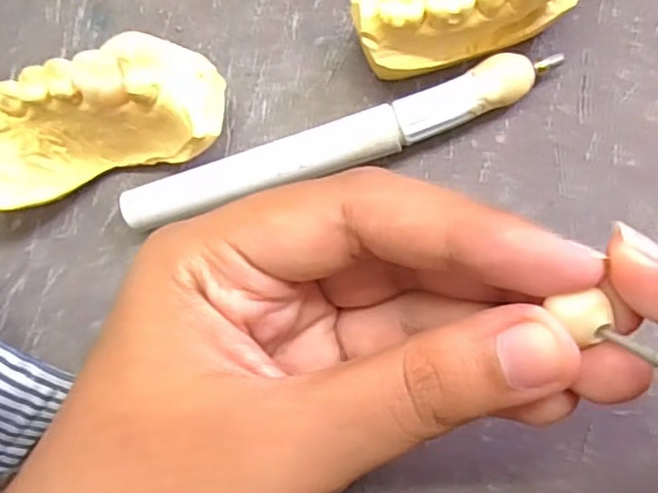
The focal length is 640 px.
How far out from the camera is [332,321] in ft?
0.458

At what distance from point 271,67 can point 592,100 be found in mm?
83

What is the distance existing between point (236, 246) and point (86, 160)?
74 mm

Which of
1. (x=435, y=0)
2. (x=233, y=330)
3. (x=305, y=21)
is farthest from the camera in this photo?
(x=305, y=21)

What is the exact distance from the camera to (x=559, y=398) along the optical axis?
10.9cm

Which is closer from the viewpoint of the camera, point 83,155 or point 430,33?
point 430,33

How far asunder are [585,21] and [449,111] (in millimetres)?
43

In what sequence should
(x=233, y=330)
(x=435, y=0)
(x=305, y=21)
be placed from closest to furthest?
(x=233, y=330)
(x=435, y=0)
(x=305, y=21)

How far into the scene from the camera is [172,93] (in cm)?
15.3

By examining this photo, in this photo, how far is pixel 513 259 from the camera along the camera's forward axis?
0.102m

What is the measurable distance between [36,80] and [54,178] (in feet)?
0.088

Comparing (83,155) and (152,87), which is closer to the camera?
(152,87)

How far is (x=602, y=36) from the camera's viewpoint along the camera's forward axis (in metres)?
0.157

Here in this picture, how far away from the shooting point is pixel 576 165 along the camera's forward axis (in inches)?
6.18

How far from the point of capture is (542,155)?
158 mm

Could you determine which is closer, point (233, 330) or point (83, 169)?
point (233, 330)

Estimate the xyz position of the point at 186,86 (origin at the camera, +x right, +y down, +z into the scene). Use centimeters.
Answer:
(-3.4, -3.8, 15.4)

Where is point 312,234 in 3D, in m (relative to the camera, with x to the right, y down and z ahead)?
(-0.003, -0.002, 0.115)

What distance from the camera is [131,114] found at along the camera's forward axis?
0.159 meters

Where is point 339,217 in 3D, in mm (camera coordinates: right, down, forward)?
(2, -5, 114)

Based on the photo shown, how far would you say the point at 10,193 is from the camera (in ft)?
0.548

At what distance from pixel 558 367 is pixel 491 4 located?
83 millimetres

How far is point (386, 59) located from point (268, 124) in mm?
38
